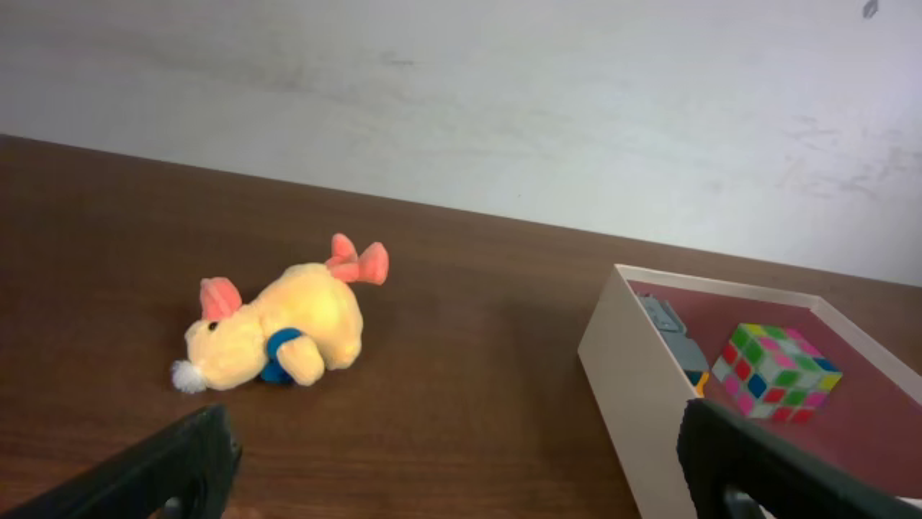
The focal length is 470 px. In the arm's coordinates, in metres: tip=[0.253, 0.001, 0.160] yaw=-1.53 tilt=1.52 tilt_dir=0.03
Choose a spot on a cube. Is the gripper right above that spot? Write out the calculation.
Cube: pixel (774, 369)
Spot straight below the gripper: below the picture
Error right in the picture ≈ 0.273 m
Error up in the picture ≈ 0.208 m
Picture right, in the arm's axes = (cos(yaw), sin(yaw)) = (cos(-1.53), sin(-1.53)) = (0.041, -0.999)
Picture up, in the arm's axes = (-sin(yaw), cos(yaw)) = (0.999, 0.041)
Move = error right · picture right + error up · picture up = 0.273 · (0.041, -0.999) + 0.208 · (0.999, 0.041) = (0.219, -0.264) m
Target = tip + move = (0.253, 0.001) + (0.219, -0.264) = (0.472, -0.263) m
Length of the move = √(0.219² + (-0.264)²) = 0.343 m
Lined up (within 0.02 m)? 0.343 ≥ 0.02, so no
